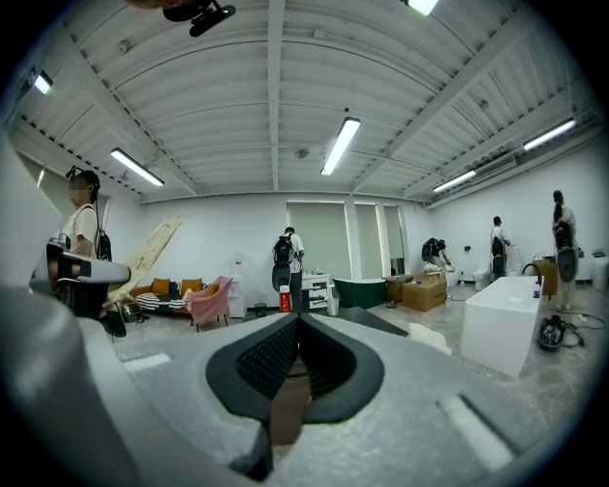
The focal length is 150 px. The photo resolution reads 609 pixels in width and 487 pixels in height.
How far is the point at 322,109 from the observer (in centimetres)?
142.0

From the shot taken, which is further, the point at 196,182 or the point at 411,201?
the point at 411,201

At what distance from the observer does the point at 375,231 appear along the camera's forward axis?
153.00 inches

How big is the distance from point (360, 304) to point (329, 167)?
8.647 feet

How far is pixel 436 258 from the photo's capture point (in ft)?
9.65

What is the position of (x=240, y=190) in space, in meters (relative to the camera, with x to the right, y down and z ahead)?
(-1.459, -1.221, 3.070)

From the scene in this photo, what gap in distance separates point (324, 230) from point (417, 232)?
3.13 m

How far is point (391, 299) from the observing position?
291.8cm

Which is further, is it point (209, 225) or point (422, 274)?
point (209, 225)

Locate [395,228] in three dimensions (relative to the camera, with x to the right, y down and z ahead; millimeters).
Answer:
(2775, -467, 4052)

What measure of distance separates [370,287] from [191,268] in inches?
155.07

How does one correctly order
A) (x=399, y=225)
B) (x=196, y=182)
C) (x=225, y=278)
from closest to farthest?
(x=225, y=278)
(x=196, y=182)
(x=399, y=225)

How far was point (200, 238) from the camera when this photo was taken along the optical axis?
9.628ft

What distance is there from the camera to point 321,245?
355.1 centimetres

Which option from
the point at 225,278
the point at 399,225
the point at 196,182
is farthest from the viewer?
the point at 399,225

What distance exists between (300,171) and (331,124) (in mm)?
1257

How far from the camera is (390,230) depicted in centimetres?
400.5

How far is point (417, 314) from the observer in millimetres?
2099

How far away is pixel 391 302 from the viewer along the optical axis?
2720 millimetres

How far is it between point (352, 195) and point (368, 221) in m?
0.84

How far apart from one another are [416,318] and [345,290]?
1.42 metres

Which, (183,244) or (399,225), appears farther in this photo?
(399,225)

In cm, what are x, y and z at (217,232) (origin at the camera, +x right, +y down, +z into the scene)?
(-198.5, -24.1, 303.0)
